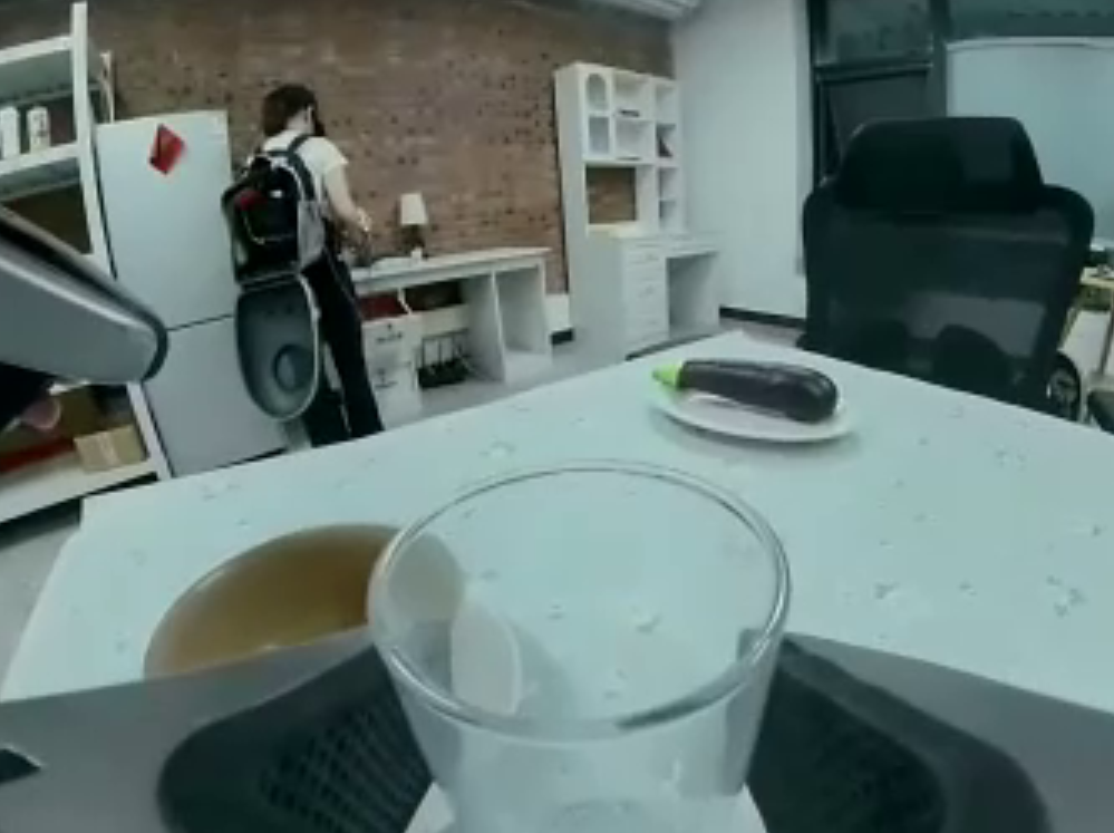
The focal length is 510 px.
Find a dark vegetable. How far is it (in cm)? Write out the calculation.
Pixel: (784, 389)
Endpoints: (683, 364), (839, 404)
Apparent size = sqrt((839 - 683)^2 + (404 - 364)^2) = 161 px
Actual size ≈ 13.6 cm
Distance = focal length * actual size / apparent size = 510 * 13.6 / 161 = 43.1 cm
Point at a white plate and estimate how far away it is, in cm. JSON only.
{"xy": [704, 413], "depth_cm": 41.9}
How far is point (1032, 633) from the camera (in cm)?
17.3
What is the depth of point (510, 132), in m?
3.114
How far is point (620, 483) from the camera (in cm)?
9.6
